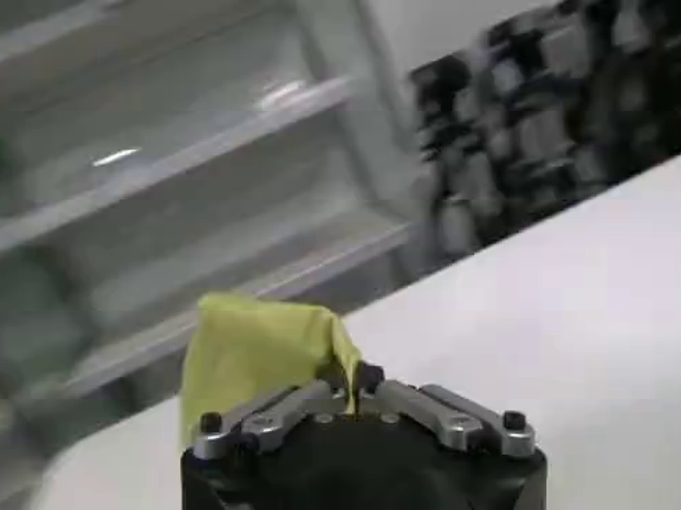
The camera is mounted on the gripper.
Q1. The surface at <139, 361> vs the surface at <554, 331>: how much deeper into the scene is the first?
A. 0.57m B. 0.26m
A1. A

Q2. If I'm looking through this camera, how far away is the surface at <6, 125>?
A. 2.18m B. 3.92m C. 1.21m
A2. C

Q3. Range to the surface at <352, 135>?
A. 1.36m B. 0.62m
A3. A

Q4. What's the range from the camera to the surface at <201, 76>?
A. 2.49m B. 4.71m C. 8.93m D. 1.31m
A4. D

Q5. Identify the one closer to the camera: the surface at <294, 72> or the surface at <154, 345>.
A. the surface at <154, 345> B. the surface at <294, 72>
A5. A

